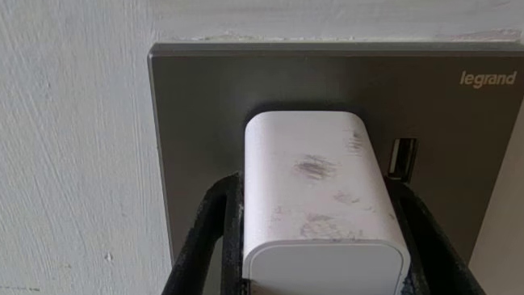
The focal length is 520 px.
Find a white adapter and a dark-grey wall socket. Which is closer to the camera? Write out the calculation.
White adapter: pixel (320, 242), depth ~ 9.3 cm
Dark-grey wall socket: pixel (200, 103), depth ~ 12.1 cm
Depths: 9.3 < 12.1
Closer to the camera: white adapter
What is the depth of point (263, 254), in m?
0.094
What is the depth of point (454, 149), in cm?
13.2
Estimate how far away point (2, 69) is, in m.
0.122
